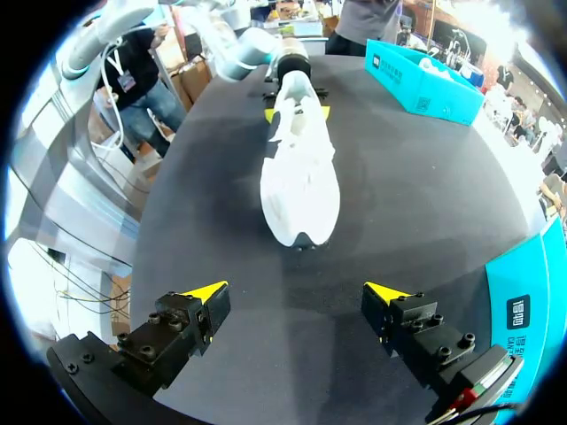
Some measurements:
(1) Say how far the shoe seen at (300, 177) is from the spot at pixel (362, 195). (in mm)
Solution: Around 116 millimetres.
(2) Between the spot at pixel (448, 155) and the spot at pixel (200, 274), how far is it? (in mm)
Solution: Around 545 millimetres.
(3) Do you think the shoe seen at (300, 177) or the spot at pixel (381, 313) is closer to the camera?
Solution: The spot at pixel (381, 313).
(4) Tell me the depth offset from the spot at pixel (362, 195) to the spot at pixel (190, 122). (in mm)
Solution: Around 153 millimetres.
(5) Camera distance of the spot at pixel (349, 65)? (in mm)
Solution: Around 558 millimetres.
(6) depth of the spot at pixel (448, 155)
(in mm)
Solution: Around 306 millimetres.
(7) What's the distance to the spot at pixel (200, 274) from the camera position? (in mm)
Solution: Around 236 millimetres.
